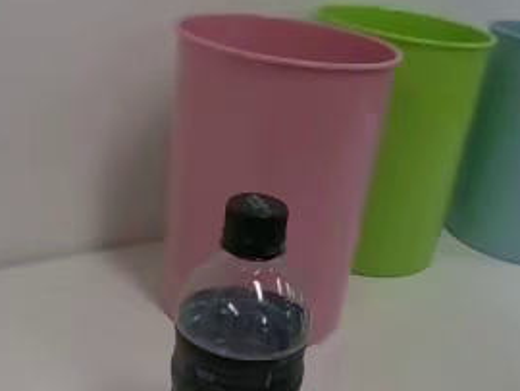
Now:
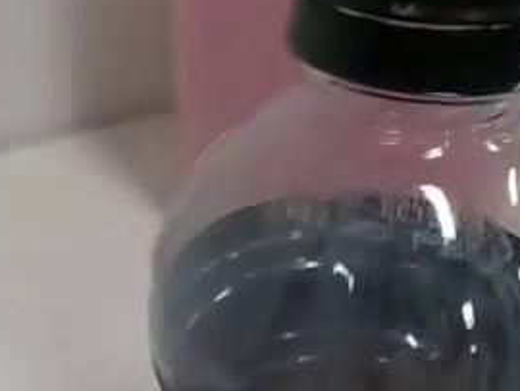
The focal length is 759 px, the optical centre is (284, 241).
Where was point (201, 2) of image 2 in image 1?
[184, 192]
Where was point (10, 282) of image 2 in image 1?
[68, 327]
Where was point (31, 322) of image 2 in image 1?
[81, 347]
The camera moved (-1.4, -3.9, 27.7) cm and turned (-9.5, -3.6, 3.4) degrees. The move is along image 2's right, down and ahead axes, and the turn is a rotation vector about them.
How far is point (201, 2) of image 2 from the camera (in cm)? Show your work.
In image 1: (184, 192)
Lens distortion: small
With the camera's turn undone = (184, 192) rotated by (9.5, 3.6, -3.4) degrees = (224, 69)
Shift in y = 69 − 2 = 67 px
Pixels from centre = 69 − 241 = -172 px
Depth = (focal length × move down − pixels from centre × move ahead) / shift = (759 × (-3.9) − (-172) × 27.7) / 67 = (-2960.1 − (-4764.4)) / 67 = 1804.3 / 67 = 26.9 cm
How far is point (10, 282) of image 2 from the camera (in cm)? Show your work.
In image 1: (68, 327)
Lens distortion: small
With the camera's turn undone = (68, 327) rotated by (9.5, 3.6, -3.4) degrees = (122, 211)
Shift in x = 122 − 10 = 112 px
Pixels from centre = 122 − 284 = -162 px
Depth = (focal length × move right − pixels from centre × move ahead) / shift = (759 × (-1.4) − (-162) × 27.7) / 112 = (-1062.6 − (-4487.4)) / 112 = 3424.8 / 112 = 30.6 cm
